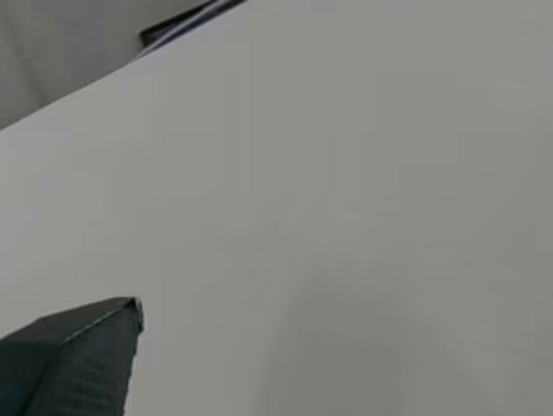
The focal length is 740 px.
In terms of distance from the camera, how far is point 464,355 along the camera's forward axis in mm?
155

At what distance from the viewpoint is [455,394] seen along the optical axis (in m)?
0.15

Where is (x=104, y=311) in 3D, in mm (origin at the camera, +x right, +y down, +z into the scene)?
(-22, 13, 94)

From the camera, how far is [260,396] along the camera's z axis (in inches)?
6.22

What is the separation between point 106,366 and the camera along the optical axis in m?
0.09

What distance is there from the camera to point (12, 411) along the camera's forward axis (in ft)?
0.22

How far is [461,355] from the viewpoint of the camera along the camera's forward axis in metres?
0.16

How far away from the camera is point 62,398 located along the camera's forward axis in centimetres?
7.4

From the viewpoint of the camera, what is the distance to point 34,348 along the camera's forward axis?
76mm

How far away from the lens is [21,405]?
67 mm
